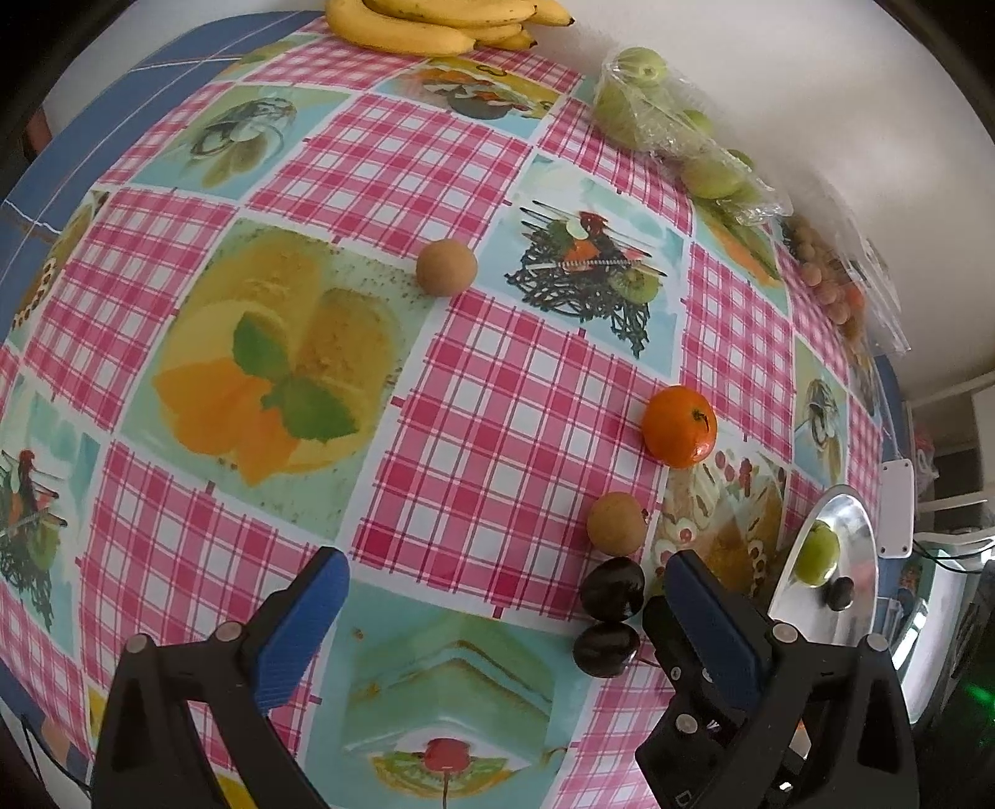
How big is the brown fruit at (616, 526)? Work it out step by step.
Physical size ≈ 2.6 cm
Edge pixels: (616, 491), (616, 556)
Size in the image = 556 - 491 = 65 px
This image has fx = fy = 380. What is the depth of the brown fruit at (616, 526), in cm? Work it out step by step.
Depth = focal length × physical size / size in the image = 380 × 2.6 / 65 = 15.2 cm
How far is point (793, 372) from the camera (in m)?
0.240
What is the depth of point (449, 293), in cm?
15.0
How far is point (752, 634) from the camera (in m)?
0.064
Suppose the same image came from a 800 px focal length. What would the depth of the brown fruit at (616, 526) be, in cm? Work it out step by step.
Depth = focal length × physical size / size in the image = 800 × 2.6 / 65 = 32.0 cm
